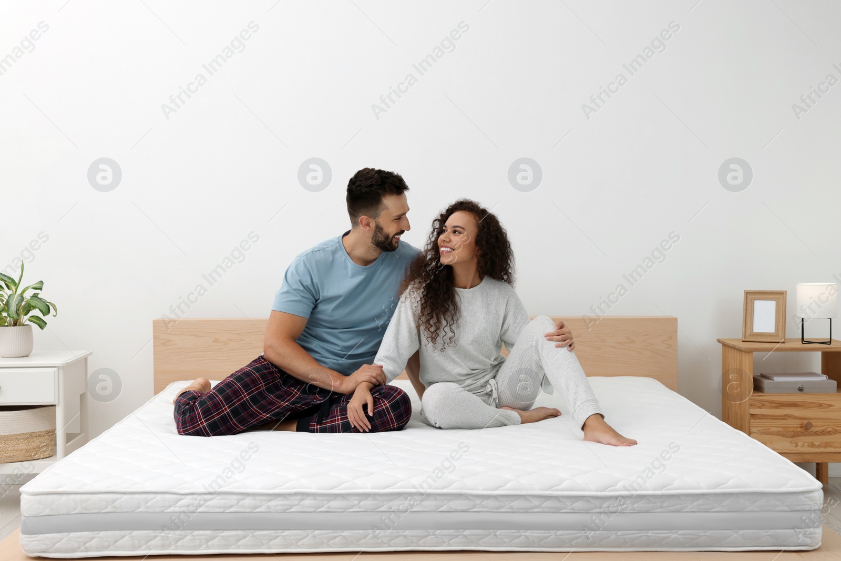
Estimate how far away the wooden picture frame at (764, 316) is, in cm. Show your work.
Endpoints: (764, 290), (764, 342)
True span ≈ 20.0 cm
Span in pixels = 342 - 290 = 52 px
Focal length ≈ 640 px
Depth = focal length · true span / span in pixels = 640 · 20.0 / 52 = 246.2 cm
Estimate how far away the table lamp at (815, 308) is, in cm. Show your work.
Endpoints: (816, 282), (816, 343)
True span ≈ 23.0 cm
Span in pixels = 343 - 282 = 61 px
Depth = focal length · true span / span in pixels = 640 · 23.0 / 61 = 241.3 cm
